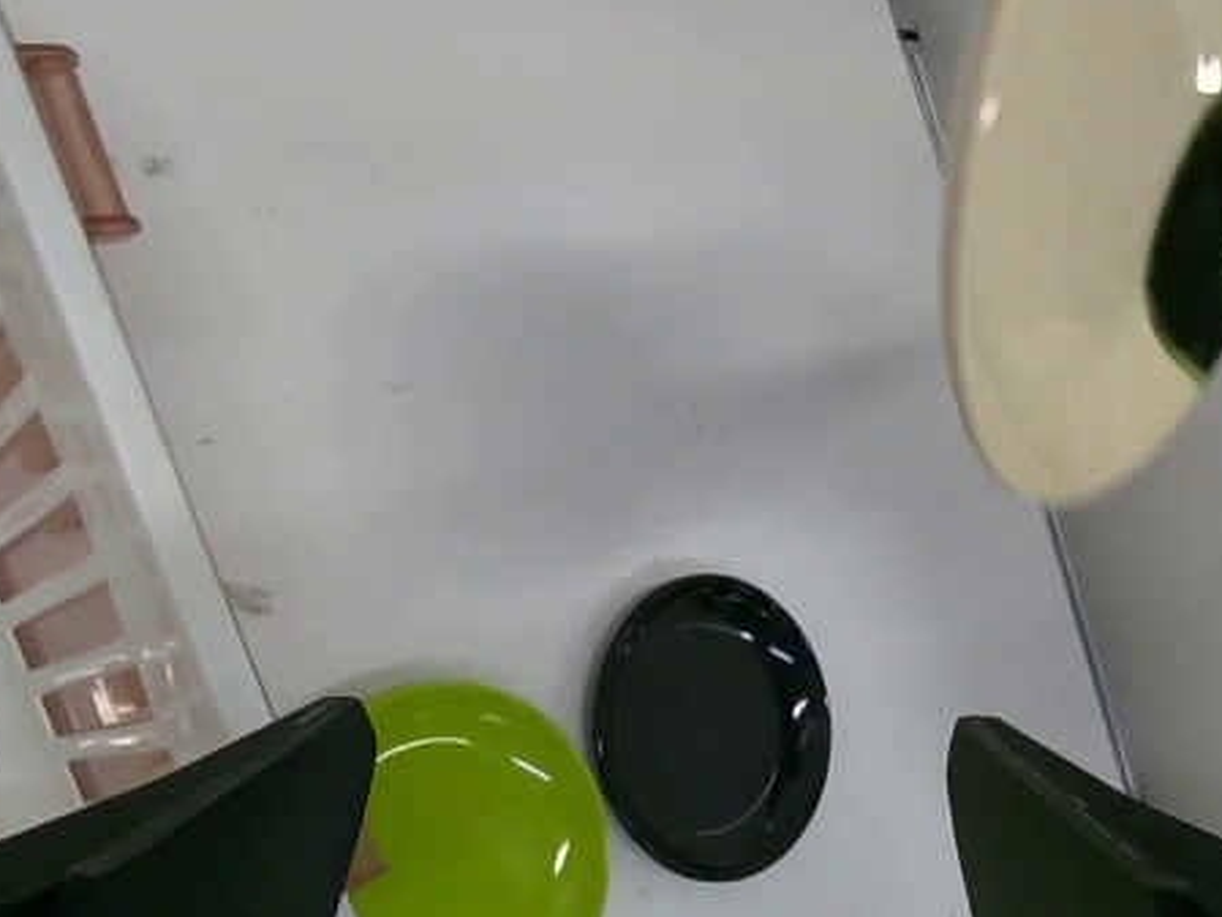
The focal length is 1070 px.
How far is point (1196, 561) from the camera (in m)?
0.770
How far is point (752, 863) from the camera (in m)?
0.529
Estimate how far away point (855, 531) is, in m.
0.633
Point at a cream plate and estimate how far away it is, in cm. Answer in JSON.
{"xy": [1106, 53], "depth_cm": 20.4}
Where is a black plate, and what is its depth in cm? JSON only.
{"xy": [711, 706], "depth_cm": 53.7}
